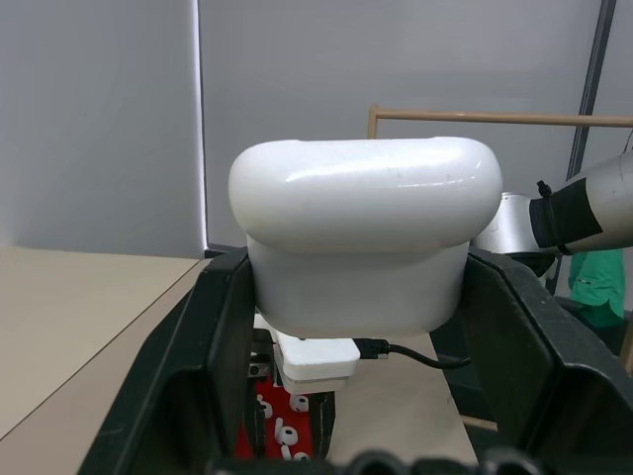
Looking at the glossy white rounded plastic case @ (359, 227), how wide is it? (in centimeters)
approximately 4.7 centimeters
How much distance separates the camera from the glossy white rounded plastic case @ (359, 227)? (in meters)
approximately 0.073 meters
